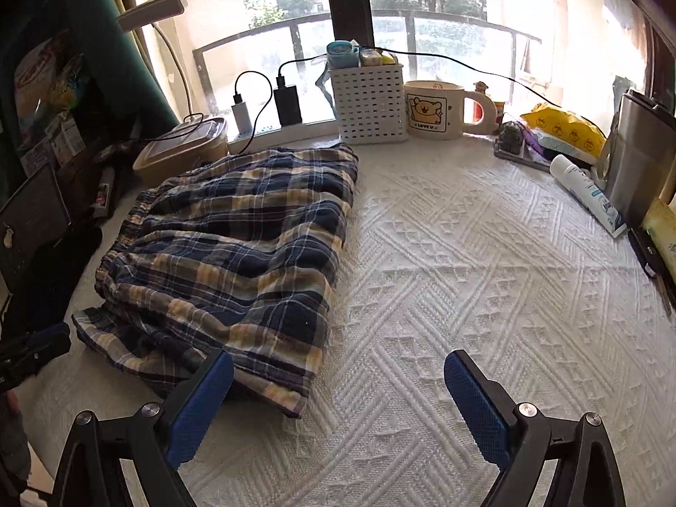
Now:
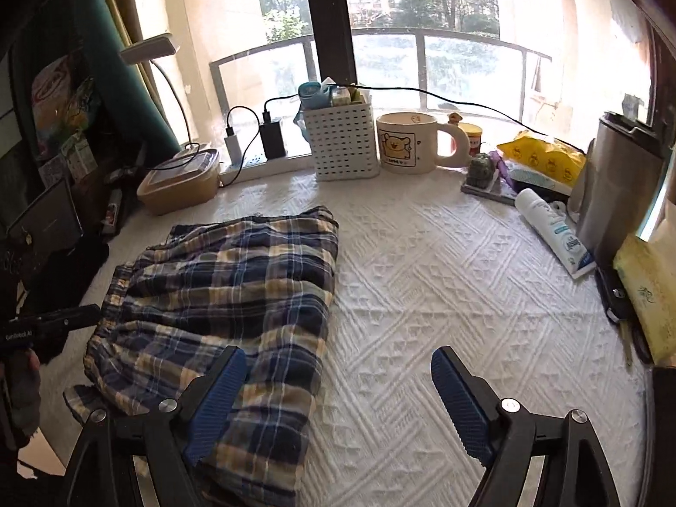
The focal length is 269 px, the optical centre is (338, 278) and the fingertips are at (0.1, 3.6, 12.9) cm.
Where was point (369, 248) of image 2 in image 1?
[426, 205]
